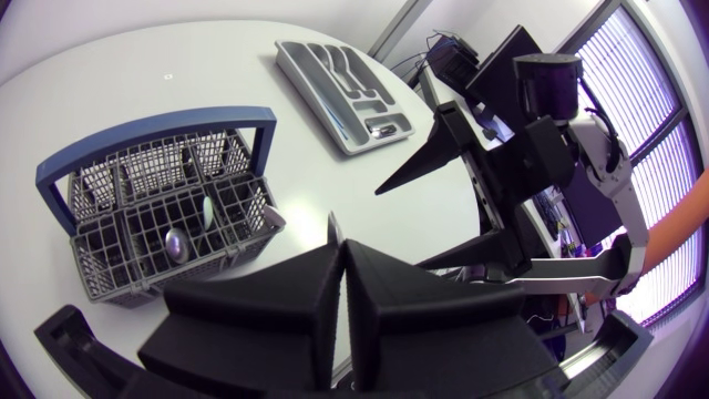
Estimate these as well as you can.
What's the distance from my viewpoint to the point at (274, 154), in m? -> approximately 0.440 m
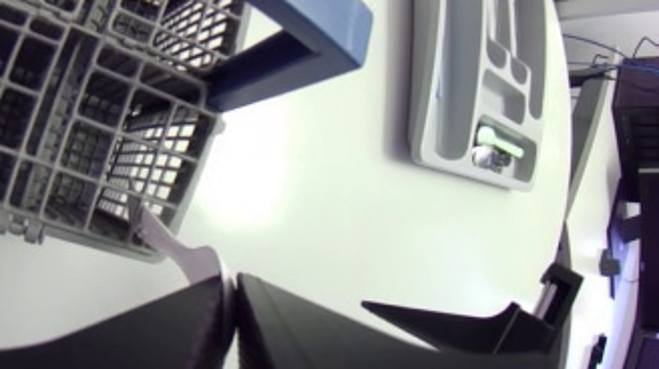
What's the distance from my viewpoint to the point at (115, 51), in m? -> approximately 0.146 m
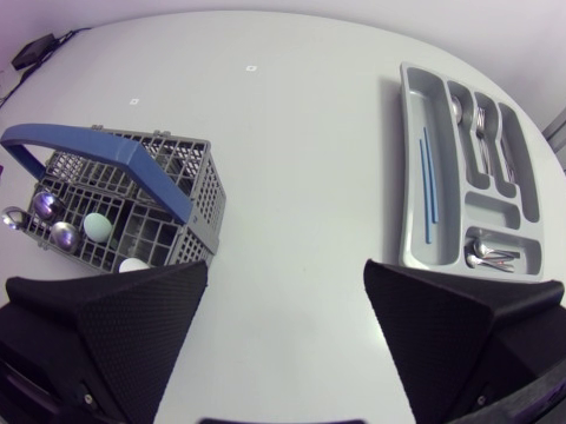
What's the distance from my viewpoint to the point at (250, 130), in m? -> approximately 0.395 m
